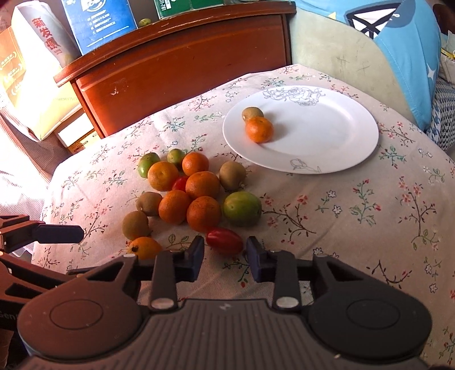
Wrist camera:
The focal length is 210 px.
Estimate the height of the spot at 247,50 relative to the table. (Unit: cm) 6.4
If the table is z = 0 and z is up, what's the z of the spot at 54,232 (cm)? 6.2
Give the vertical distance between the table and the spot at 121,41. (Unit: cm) 16.0
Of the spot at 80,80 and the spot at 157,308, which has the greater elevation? spot at 80,80
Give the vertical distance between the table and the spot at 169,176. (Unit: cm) 1.8
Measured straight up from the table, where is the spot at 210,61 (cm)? 6.1
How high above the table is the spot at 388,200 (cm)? 0.0
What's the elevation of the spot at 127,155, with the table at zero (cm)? 0.0
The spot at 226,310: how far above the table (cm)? 9.6
